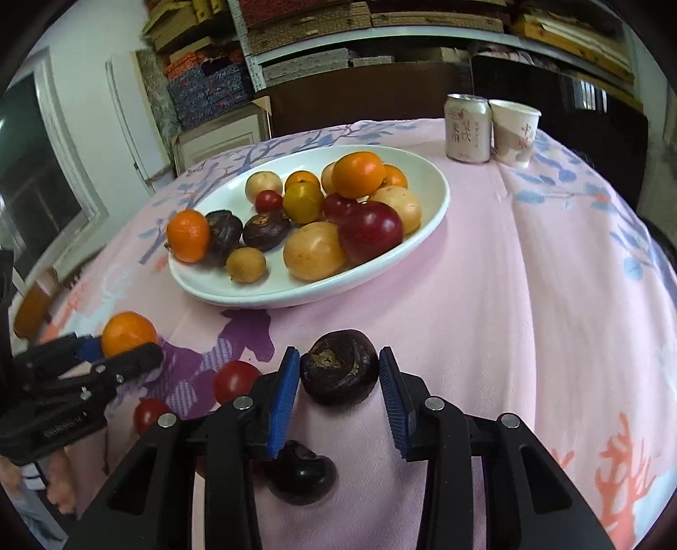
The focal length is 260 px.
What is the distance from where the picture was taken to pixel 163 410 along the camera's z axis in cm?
11.5

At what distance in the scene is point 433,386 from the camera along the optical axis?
0.391ft

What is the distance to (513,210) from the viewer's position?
19.8cm

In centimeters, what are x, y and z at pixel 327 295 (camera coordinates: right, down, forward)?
(-0.7, 0.4, 14.4)

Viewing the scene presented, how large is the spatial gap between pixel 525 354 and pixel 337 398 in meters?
0.10

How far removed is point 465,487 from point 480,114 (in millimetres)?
349

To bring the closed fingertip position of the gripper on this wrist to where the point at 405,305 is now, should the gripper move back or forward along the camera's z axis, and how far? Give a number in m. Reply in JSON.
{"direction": "forward", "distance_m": 0.029}

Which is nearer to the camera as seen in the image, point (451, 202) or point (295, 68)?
point (451, 202)

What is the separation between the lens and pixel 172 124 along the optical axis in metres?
1.07

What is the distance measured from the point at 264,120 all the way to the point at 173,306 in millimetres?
1078

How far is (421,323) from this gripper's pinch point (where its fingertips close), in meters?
0.05

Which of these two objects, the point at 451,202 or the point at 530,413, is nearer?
the point at 530,413

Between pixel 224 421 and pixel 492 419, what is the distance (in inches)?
4.51

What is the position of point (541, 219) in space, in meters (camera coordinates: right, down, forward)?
(0.182, -0.063, 0.178)

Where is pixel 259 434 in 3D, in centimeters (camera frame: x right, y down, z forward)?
(-2.4, 4.3, 6.6)

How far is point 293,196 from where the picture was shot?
206 millimetres

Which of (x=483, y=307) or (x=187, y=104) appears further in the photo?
(x=187, y=104)

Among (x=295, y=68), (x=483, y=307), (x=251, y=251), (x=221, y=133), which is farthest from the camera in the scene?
(x=221, y=133)

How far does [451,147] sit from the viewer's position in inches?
11.25

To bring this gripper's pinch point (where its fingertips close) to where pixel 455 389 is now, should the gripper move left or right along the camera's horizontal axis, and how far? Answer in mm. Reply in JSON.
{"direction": "right", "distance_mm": 57}

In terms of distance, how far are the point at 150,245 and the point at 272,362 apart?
0.983 feet

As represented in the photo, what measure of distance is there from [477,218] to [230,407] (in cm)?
22.6

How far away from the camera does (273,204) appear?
0.23 meters

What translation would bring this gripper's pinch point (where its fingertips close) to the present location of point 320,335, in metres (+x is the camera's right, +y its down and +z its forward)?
(-0.013, -0.009, 0.025)

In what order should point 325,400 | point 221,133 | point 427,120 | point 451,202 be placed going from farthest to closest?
point 221,133 → point 427,120 → point 451,202 → point 325,400

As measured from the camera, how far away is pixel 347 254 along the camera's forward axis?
158 millimetres

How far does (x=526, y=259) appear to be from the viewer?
0.16 meters
